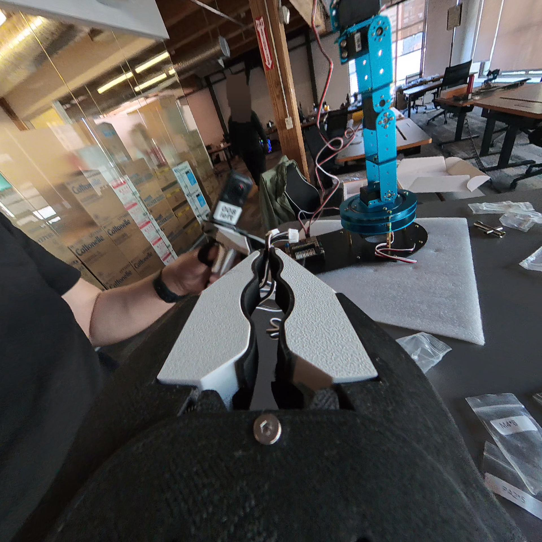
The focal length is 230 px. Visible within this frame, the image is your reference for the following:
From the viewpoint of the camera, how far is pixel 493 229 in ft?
1.194

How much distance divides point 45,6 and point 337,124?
11.846 ft

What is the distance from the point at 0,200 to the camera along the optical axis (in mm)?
1589

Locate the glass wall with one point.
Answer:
[96,164]

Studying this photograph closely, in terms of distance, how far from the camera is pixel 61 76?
310.0 cm

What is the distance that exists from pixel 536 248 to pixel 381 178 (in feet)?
0.766

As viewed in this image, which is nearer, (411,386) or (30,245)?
(411,386)

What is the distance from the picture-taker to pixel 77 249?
1998 millimetres

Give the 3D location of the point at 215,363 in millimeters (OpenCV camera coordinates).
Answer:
(-17, 28, 68)

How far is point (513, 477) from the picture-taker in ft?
0.533

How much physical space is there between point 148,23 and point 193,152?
4.650 feet

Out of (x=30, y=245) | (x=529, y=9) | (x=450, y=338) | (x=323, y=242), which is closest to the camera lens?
(x=450, y=338)

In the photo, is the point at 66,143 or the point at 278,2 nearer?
the point at 66,143

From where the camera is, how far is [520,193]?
43.5 centimetres

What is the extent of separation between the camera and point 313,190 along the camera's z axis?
173.4 centimetres

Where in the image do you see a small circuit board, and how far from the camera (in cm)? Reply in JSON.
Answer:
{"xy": [308, 246], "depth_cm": 42.1}

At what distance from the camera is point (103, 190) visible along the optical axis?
2223 millimetres

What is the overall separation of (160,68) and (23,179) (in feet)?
7.941

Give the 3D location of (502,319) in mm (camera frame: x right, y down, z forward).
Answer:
(259, 54, 255)

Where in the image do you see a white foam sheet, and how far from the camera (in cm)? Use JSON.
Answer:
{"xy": [410, 293], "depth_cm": 31.3}
